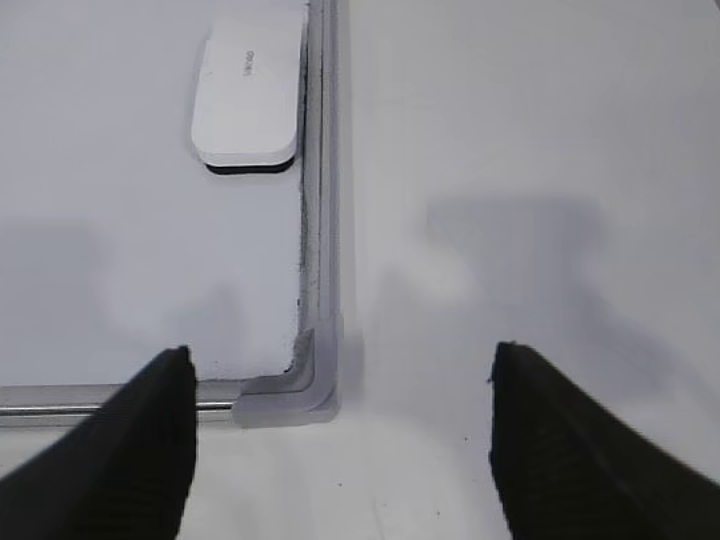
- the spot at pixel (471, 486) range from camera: 29.9 cm
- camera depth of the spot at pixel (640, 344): 33.4 cm
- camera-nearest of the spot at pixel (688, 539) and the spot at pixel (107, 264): the spot at pixel (688, 539)
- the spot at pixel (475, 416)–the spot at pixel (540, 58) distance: 26.8 cm
